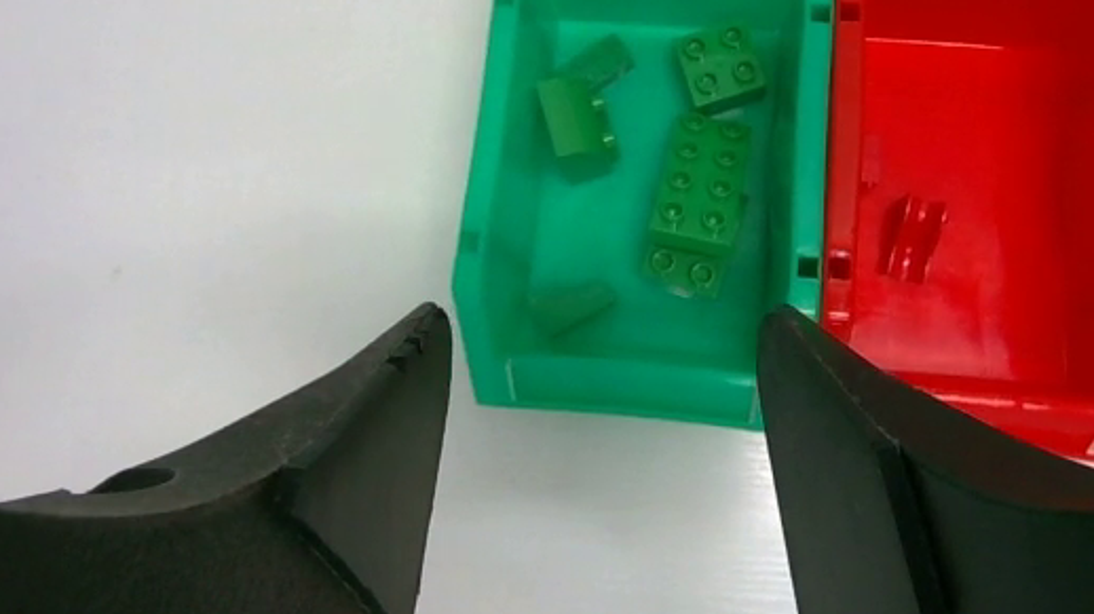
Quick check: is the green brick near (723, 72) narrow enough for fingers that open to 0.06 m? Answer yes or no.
Yes
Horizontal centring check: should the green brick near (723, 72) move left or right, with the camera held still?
Left
